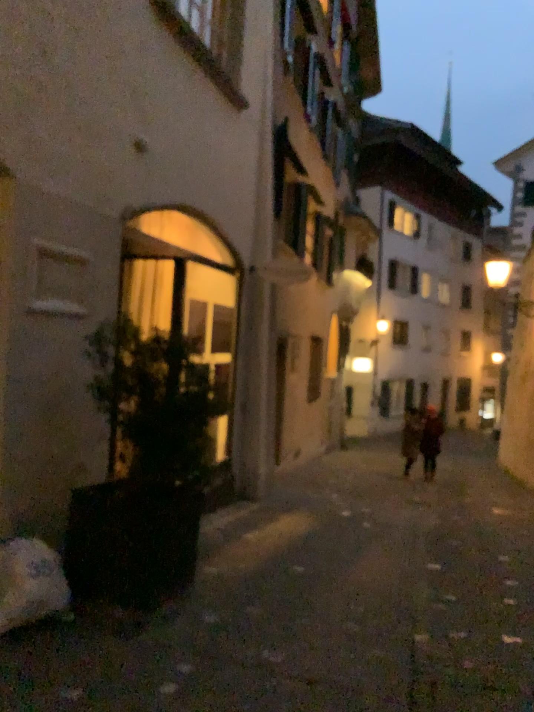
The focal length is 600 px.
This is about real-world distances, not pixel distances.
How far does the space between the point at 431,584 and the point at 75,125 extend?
152 inches

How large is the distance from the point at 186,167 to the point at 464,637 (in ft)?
12.6

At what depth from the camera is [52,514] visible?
3.65 metres

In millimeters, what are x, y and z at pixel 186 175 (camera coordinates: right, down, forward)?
(-641, -1393, 4848)

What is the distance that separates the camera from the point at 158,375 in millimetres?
3553

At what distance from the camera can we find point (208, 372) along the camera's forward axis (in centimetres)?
389

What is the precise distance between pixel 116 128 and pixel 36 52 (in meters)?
0.86

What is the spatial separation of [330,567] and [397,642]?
47.6 inches

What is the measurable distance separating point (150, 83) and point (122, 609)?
11.4ft

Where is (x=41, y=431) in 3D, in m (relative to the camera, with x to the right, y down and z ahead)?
(-1.28, 0.47, 3.44)

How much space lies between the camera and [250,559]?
4.43 metres

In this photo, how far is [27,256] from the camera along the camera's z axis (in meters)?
3.19

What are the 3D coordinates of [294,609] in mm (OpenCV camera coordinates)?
(172, 1553, 3584)

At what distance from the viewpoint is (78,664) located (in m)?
2.69

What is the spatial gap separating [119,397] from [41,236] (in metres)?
1.02

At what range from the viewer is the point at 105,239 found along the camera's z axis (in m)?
3.95

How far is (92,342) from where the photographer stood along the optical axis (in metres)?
3.75

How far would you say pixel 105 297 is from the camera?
3984mm
